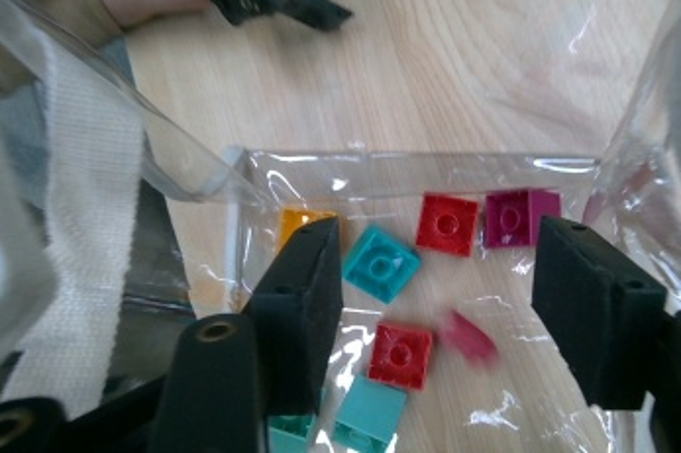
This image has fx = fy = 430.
Sweeping the magenta brick @ x=521, y=216 farther from the teal brick @ x=381, y=263: fingers go on which side of the magenta brick @ x=521, y=216, left or right, in the camera view? left
If this shot were printed on clear film and looked at from the front, would the magenta brick @ x=521, y=216 appear on the left or right of the teal brick @ x=381, y=263? right
